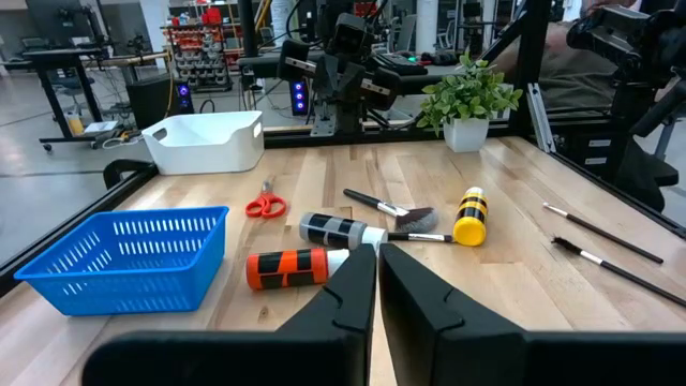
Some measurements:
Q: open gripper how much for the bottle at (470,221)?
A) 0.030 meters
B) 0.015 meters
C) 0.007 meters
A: A
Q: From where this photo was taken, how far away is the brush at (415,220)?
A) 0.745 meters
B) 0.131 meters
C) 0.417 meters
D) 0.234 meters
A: C
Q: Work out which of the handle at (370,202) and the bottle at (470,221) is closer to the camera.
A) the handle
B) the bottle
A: B
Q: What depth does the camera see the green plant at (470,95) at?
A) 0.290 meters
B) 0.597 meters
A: B
